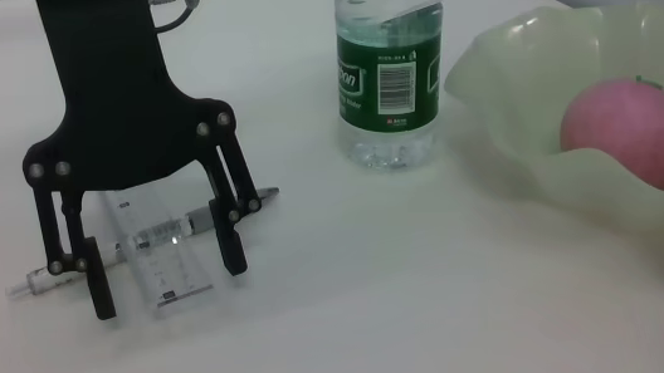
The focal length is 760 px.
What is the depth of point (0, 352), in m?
0.340
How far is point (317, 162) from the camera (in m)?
0.462
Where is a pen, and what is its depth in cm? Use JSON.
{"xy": [167, 230], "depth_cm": 39.7}
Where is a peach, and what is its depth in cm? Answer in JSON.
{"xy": [626, 132], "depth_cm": 38.3}
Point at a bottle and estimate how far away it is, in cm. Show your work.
Location: (389, 13)
Endpoints: (335, 6), (442, 6)
Apparent size = 442 − 335 = 107 px
Real size ≈ 5.8 cm
Distance = focal length × real size ÷ apparent size = 760 × 5.8 ÷ 107 = 41.2 cm
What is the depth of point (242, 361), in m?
0.327
